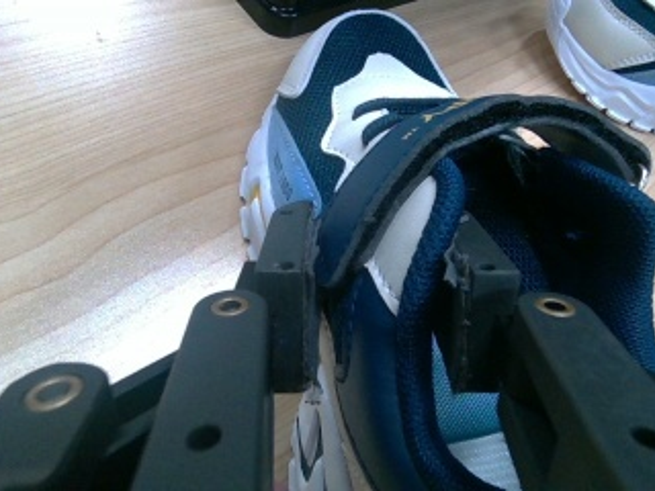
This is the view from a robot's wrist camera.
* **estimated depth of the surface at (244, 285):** 9 cm
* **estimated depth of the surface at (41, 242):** 15 cm
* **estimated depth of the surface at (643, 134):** 27 cm
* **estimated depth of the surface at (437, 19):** 27 cm
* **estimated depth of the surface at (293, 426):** 14 cm
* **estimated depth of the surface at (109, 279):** 15 cm
